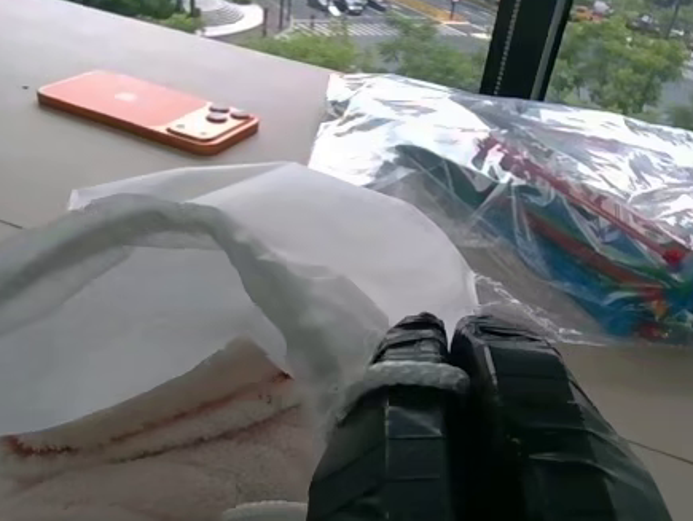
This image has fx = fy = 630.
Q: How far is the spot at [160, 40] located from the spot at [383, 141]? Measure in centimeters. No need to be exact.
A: around 39 centimeters
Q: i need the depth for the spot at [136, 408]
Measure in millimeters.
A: around 148 millimeters
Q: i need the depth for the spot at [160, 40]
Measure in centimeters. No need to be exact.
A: around 68 centimeters
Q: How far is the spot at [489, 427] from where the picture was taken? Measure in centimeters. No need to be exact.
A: around 7 centimeters
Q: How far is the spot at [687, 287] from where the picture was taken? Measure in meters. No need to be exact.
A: around 0.32 meters
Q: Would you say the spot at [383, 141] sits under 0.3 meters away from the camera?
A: no
